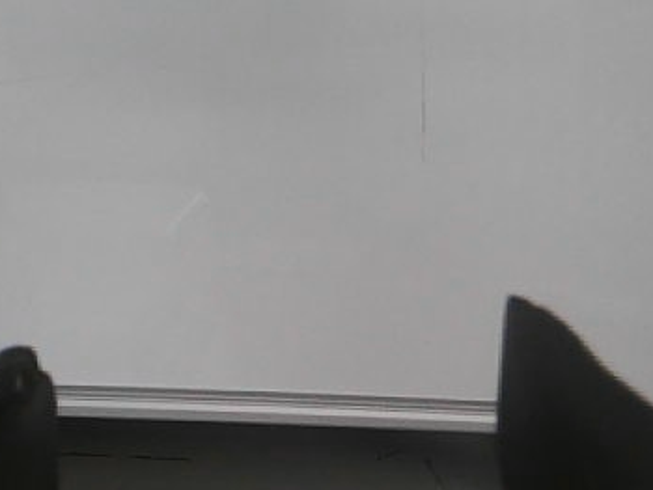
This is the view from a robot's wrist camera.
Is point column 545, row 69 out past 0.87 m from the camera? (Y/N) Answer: N
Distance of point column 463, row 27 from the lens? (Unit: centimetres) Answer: 36.5 cm
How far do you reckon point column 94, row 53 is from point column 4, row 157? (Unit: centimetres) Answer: 6.4 cm
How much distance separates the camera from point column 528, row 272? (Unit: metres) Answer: 0.425 m
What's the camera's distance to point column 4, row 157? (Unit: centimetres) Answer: 38.5 cm
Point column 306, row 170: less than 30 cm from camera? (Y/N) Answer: N
